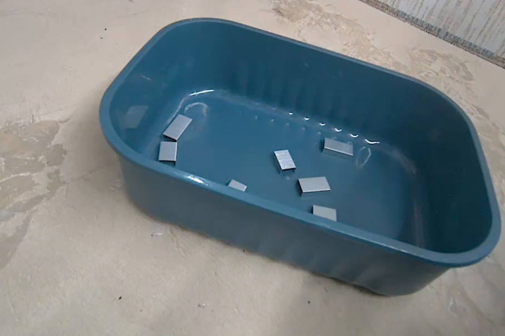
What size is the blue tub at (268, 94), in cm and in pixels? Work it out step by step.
Actual span ≈ 24.2 cm
Edge pixels: (107, 90), (499, 220)
Span in pixels = sqrt((499 - 107)^2 + (220 - 90)^2) = 413 px
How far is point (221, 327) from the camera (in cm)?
21.1
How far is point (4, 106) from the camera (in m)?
0.290
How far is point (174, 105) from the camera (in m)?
0.314
